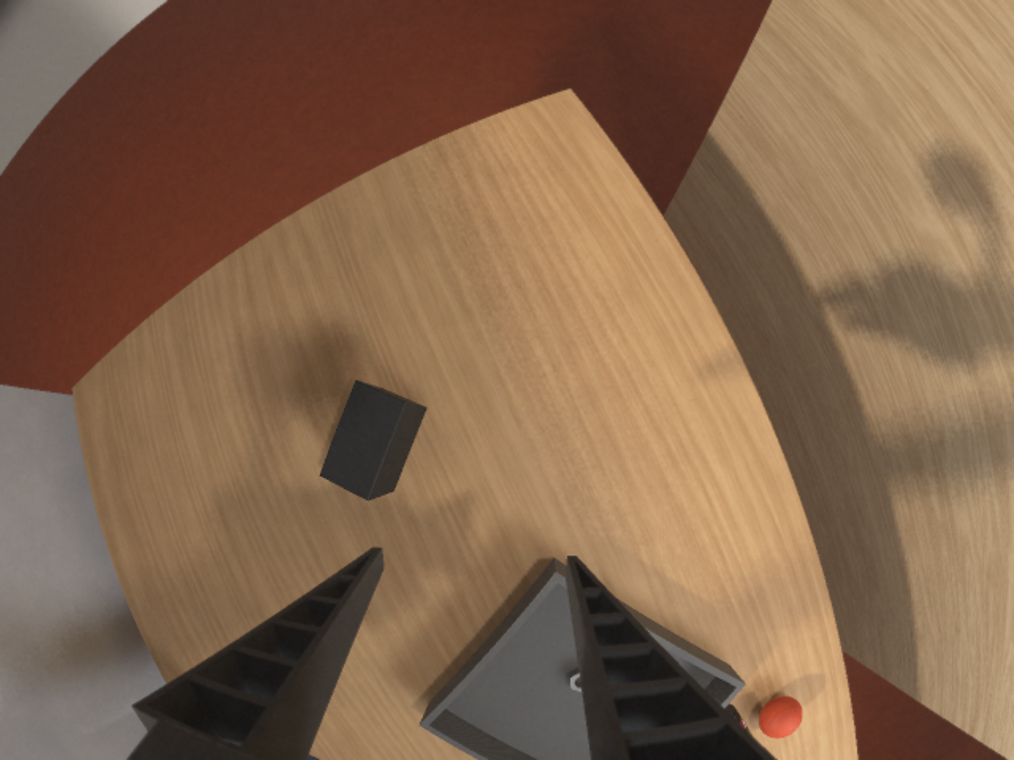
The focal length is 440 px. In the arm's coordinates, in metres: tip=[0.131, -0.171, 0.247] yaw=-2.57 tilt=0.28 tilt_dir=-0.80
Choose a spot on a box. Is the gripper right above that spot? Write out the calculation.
Box: at (373, 440)
Where the gripper would land: (504, 503)
Gap right in the image ≈ -0.084 m
Gap up in the image ≈ 0.046 m
Image right, in the arm's axes = (cos(yaw), sin(yaw)) = (cos(-2.57), sin(-2.57)) = (-0.841, -0.541)
Image up, in the arm's axes = (-sin(yaw), cos(yaw)) = (0.541, -0.841)
Move = gap right × image right + gap up × image up = -0.084 × (-0.841, -0.541) + 0.046 × (0.541, -0.841) = (0.096, 0.007) m
Target = tip + move = (0.131, -0.171) + (0.096, 0.007) = (0.227, -0.164) m
Distance to move = √(0.096² + 0.007²) = 0.096 m
Lined up (within 0.02 m)? 0.096 ≥ 0.02, so no
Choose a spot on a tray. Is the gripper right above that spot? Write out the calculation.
Tray: at (537, 681)
Where the gripper would land: (504, 503)
Gap right in the image ≈ 0.031 m
Gap up in the image ≈ -0.155 m
Image right, in the arm's axes = (cos(yaw), sin(yaw)) = (cos(-2.57), sin(-2.57)) = (-0.841, -0.541)
Image up, in the arm's axes = (-sin(yaw), cos(yaw)) = (0.541, -0.841)
Move = gap right × image right + gap up × image up = 0.031 × (-0.841, -0.541) + (-0.155) × (0.541, -0.841) = (-0.110, 0.114) m
Target = tip + move = (0.131, -0.171) + (-0.110, 0.114) = (0.021, -0.057) m
Distance to move = √((-0.110)² + 0.114²) = 0.158 m
Lined up (within 0.02 m)? 0.158 ≥ 0.02, so no
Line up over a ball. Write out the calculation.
Ball: at (780, 716)
Where the gripper would land: (504, 503)
Gap right in the image ≈ 0.247 m
Gap up in the image ≈ -0.200 m
Image right, in the arm's axes = (cos(yaw), sin(yaw)) = (cos(-2.57), sin(-2.57)) = (-0.841, -0.541)
Image up, in the arm's axes = (-sin(yaw), cos(yaw)) = (0.541, -0.841)
Move = gap right × image right + gap up × image up = 0.247 × (-0.841, -0.541) + (-0.200) × (0.541, -0.841) = (-0.316, 0.035) m
Target = tip + move = (0.131, -0.171) + (-0.316, 0.035) = (-0.185, -0.136) m
Distance to move = √((-0.316)² + 0.035²) = 0.318 m
Lined up before moving (within 0.02 m)? 0.318 ≥ 0.02, so no
